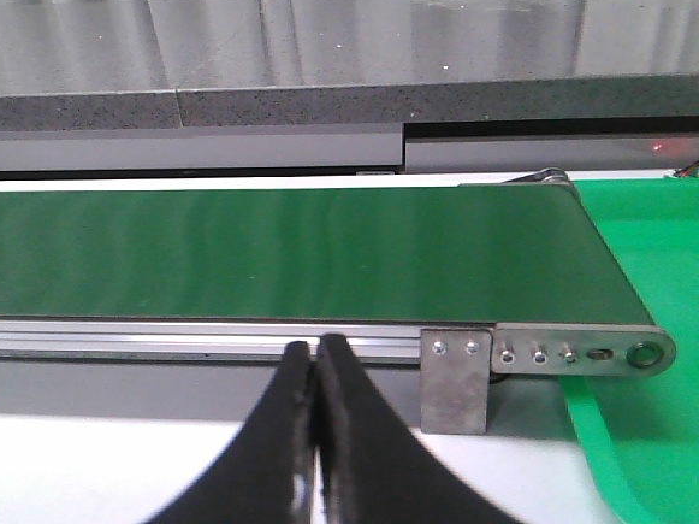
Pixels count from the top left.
[request] how much further does the gripper need to advance to be level with the bolted metal end bracket
Measure in m.
[reply] 0.152
[request] Let me know the depth of the green tray located at <635, 424>. Measure in m.
[reply] 0.310
[request] From the wrist camera, does the bolted metal end bracket show up left or right of the gripper?
[reply] right
[request] lateral/vertical alignment correction for the green tray located at <635, 424>
Measure in m.
[reply] 0.165 to the right, 0.137 down
